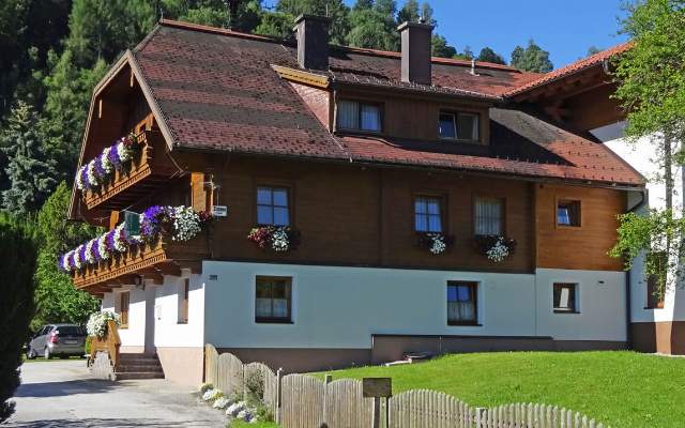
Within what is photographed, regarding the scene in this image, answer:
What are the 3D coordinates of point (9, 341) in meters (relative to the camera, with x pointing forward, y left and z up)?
(12.86, 4.34, -1.66)

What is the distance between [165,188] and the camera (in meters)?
29.5

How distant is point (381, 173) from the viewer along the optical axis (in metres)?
26.7

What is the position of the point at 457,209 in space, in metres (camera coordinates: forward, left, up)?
(27.62, -3.21, 0.13)

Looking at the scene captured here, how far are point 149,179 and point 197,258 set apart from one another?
4.40 metres

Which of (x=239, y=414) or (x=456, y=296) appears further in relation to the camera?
(x=456, y=296)

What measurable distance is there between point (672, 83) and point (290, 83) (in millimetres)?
11875

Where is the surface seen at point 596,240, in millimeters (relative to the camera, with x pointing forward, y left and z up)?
(29203, -7508, -774)

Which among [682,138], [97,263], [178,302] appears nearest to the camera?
[682,138]

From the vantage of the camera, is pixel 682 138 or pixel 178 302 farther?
pixel 178 302

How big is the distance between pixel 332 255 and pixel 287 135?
3344 mm

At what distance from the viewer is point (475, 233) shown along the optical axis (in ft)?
91.4

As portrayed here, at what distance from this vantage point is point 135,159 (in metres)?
27.7

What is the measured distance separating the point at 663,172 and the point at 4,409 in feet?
66.8

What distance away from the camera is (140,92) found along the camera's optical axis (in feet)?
99.3

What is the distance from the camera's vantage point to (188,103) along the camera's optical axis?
25609mm

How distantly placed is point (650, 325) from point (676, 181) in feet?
14.0

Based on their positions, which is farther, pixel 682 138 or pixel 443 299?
pixel 443 299

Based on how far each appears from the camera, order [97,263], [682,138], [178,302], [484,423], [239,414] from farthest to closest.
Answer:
[97,263] → [178,302] → [682,138] → [239,414] → [484,423]

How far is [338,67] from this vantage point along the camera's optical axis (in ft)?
102

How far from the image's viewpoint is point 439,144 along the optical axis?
2809 cm

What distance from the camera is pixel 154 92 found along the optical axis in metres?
25.5

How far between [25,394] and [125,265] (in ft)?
20.3
